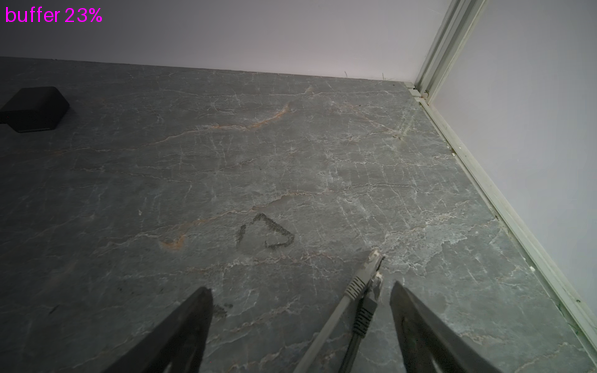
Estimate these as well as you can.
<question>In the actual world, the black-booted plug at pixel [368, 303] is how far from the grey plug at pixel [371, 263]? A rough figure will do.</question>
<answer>3cm</answer>
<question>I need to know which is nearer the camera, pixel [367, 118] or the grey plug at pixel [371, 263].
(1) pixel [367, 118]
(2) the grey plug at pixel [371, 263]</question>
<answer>2</answer>
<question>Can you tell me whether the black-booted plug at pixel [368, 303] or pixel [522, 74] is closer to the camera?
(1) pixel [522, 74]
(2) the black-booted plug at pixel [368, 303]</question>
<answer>2</answer>
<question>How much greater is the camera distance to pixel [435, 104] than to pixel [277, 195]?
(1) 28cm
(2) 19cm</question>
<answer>2</answer>
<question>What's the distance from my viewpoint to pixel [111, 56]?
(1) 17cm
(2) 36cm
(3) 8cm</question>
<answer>2</answer>
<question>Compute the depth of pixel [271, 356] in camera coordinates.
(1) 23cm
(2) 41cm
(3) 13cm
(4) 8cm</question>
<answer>3</answer>
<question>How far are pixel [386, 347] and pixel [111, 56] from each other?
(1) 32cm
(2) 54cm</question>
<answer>2</answer>
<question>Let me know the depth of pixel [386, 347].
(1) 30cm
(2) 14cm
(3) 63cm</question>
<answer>2</answer>
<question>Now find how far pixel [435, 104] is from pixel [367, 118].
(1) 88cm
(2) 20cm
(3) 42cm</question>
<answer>2</answer>
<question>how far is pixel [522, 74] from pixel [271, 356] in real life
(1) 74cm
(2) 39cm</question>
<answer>2</answer>
